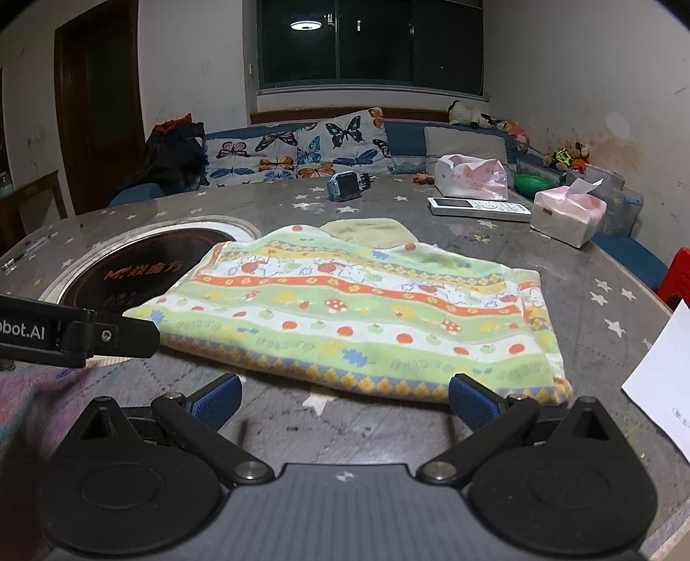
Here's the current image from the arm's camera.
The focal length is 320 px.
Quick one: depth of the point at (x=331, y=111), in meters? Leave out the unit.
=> 2.13
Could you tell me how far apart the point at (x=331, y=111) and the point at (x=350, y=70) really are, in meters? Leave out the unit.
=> 0.61
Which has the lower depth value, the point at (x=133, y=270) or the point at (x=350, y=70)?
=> point at (x=133, y=270)
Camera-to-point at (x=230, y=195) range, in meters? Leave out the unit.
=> 0.53
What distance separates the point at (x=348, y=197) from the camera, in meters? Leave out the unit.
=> 0.47
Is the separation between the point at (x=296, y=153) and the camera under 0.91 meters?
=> no
